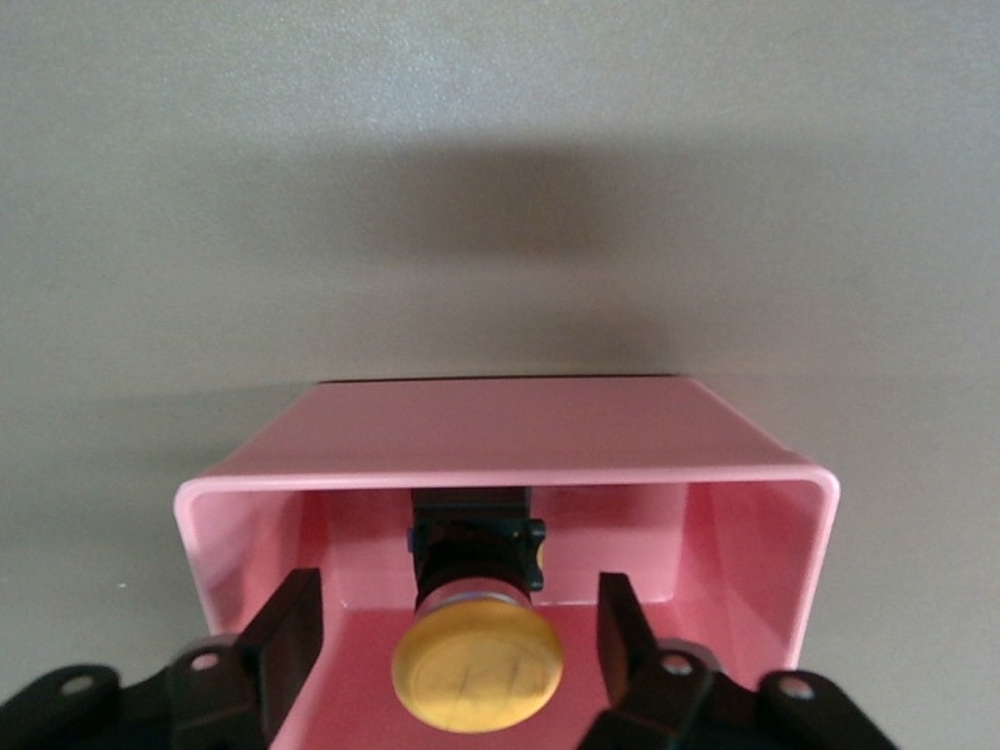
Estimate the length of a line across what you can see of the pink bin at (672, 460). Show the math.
Real size ≈ 14.1 cm
Edge pixels: (192, 569), (820, 558)
Apparent size = √((820 - 192)² + (569 - 558)²) = 628 px
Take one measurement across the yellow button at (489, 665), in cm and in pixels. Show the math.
Real size ≈ 3.8 cm
Edge pixels: (392, 665), (561, 665)
Apparent size = 561 - 392 = 169 px
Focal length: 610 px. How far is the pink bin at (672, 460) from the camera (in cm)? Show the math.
Depth = focal length · real size / apparent size = 610 · 14.1 / 628 = 13.7 cm
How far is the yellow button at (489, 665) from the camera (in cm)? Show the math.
Depth = focal length · real size / apparent size = 610 · 3.8 / 169 = 13.7 cm
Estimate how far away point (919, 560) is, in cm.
22.7
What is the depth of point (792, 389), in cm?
19.9
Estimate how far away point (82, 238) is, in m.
0.175
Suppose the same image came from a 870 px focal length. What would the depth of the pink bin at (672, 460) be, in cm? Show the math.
Depth = focal length · real size / apparent size = 870 · 14.1 / 628 = 19.5 cm
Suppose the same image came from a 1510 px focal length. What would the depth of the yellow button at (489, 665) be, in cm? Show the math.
Depth = focal length · real size / apparent size = 1510 · 3.8 / 169 = 34.0 cm
